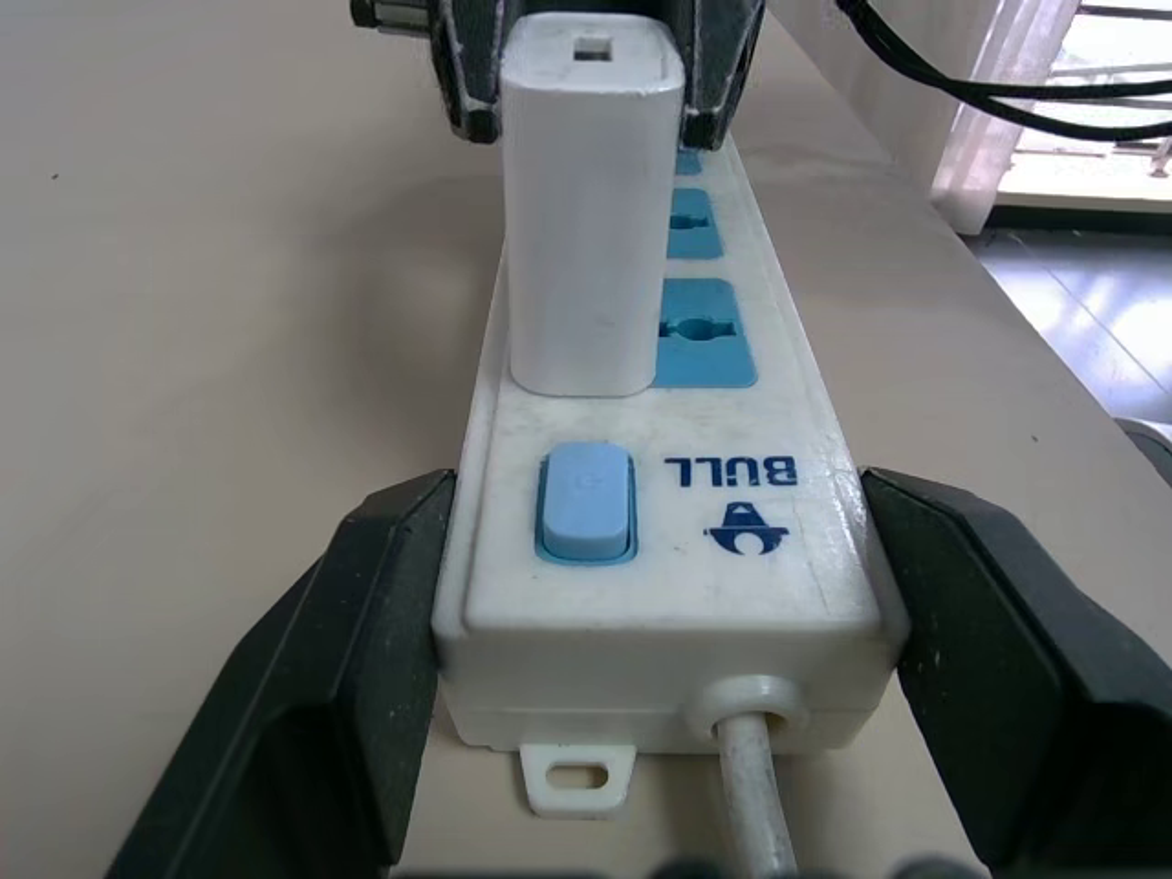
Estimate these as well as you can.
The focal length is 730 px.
<question>Hey, how wide's the blue rocker switch at (588, 486) in inches? Number only.</question>
<answer>0.5</answer>
<question>distance from camera to the blue rocker switch at (588, 486) in inches? Number only.</question>
<answer>3.6</answer>
